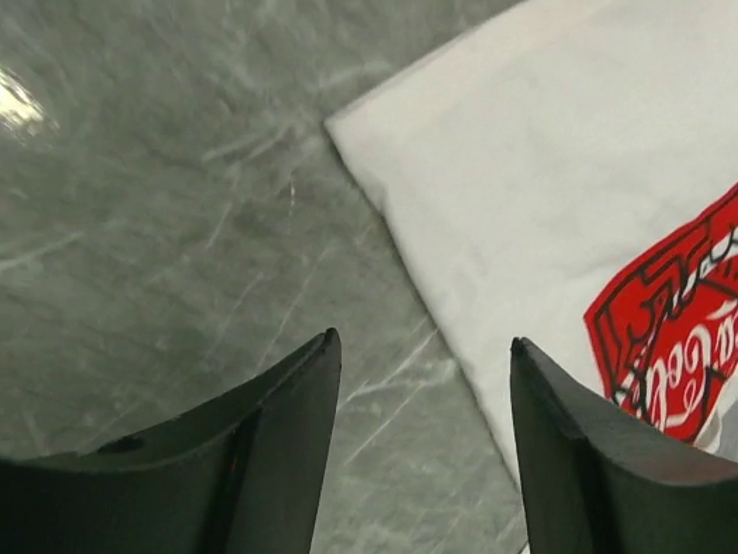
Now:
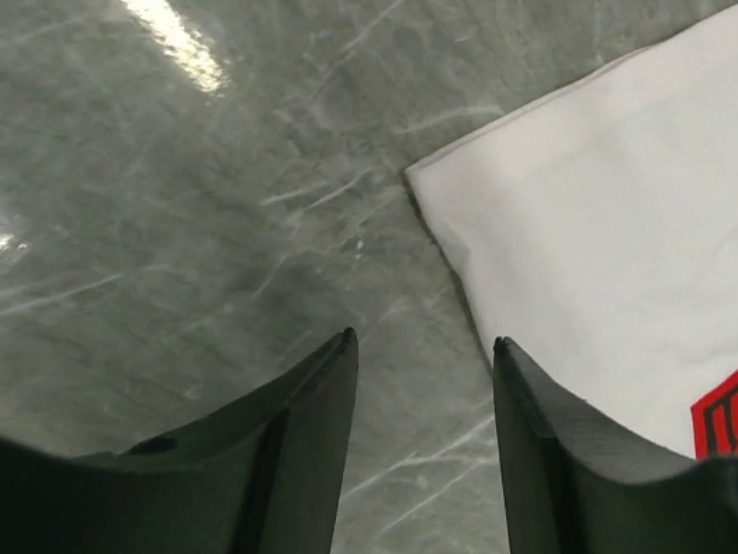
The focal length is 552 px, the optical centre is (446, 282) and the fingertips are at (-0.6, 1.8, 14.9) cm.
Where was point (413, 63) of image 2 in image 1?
[315, 28]
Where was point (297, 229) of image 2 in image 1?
[237, 181]
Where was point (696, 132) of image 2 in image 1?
[554, 82]
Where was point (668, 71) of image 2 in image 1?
[519, 31]
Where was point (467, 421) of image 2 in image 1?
[405, 347]
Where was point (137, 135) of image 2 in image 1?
[82, 98]
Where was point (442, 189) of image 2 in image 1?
[357, 137]
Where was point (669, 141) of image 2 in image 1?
[534, 90]
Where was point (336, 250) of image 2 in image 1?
[273, 198]
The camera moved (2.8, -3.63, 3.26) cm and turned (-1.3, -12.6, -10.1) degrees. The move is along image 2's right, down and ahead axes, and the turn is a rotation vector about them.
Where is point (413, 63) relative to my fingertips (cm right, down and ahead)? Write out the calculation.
In image 1: (315, 28)
Lens distortion: small
With the camera's turn undone = (315, 28) rotated by (1.3, 12.6, 10.1) degrees = (484, 9)
Disparity in x = 484 − 413 = 71 px
Pixels from centre = 484 − 446 = 38 px
Depth = (focal length × move right − pixels from centre × move ahead) / disparity = (552 × 2.8 − 38 × 3.26) / 71 = (1545.6 − 123.88) / 71 = 1421.72 / 71 = 20.0 cm
Right of the camera = (x − centre x) × depth / focal length = (413 − 446) × 20.0 / 552 = -1.2 cm
Down from the camera = (y − centre y) × depth / focal length = (63 − 282) × 20.0 / 552 = -7.9 cm
From the fingertips = (right, down, depth) − fingertips = (-1.2, -7.9, 20.0) − (-0.6, 1.8, 14.9) = (-0.6, -9.7, 5.1) cm
Between the fingers? no
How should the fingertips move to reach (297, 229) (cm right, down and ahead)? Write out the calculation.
In image 1: (237, 181)
Lens distortion: small
With the camera's turn undone = (237, 181) rotated by (1.3, 12.6, 10.1) degrees = (386, 150)
Disparity in x = 386 − 297 = 89 px
Pixels from centre = 386 − 446 = -60 px
Depth = (focal length × move right − pixels from centre × move ahead) / disparity = (552 × 2.8 − (-60) × 3.26) / 89 = (1545.6 − (-195.6)) / 89 = 1741.2 / 89 = 19.6 cm
Right of the camera = (x − centre x) × depth / focal length = (297 − 446) × 19.6 / 552 = -5.3 cm
Down from the camera = (y − centre y) × depth / focal length = (229 − 282) × 19.6 / 552 = -1.9 cm
From the fingertips = (right, down, depth) − fingertips = (-5.3, -1.9, 19.6) − (-0.6, 1.8, 14.9) = (-4.7, -3.7, 4.7) cm
Between the fingers? no
